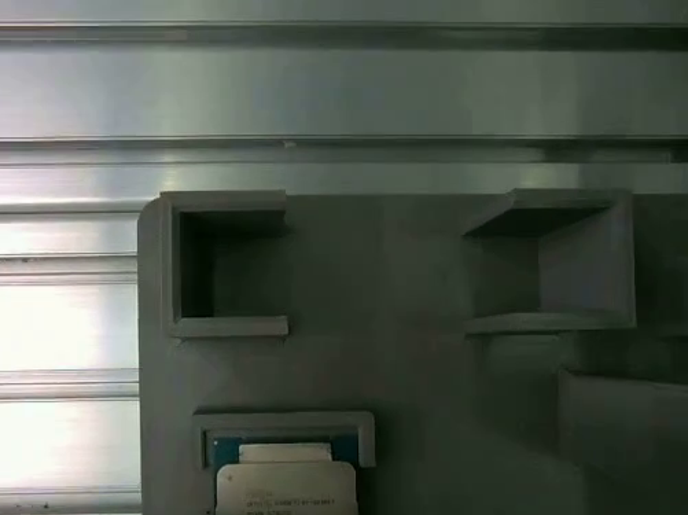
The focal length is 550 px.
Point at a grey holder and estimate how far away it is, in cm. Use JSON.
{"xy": [551, 250], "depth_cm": 17.3}
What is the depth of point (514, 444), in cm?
18.2
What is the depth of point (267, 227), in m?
0.164
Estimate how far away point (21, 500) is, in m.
0.185
